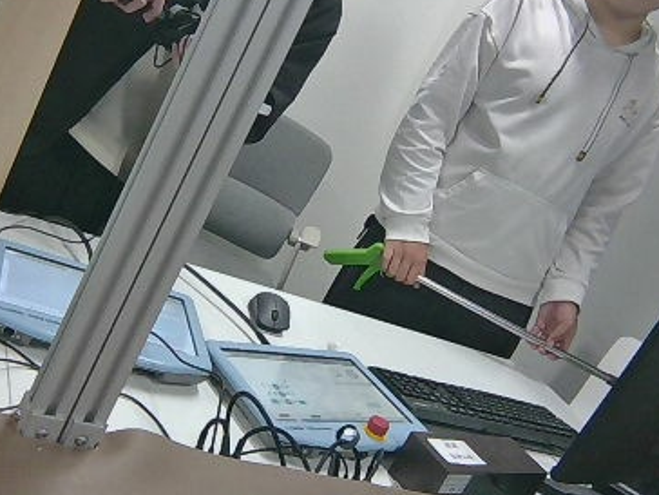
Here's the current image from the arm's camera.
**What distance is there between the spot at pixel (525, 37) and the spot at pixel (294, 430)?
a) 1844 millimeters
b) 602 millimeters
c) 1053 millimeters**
c) 1053 millimeters

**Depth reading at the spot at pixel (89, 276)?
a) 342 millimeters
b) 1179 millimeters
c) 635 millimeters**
c) 635 millimeters

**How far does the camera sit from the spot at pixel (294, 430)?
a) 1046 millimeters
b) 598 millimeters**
a) 1046 millimeters

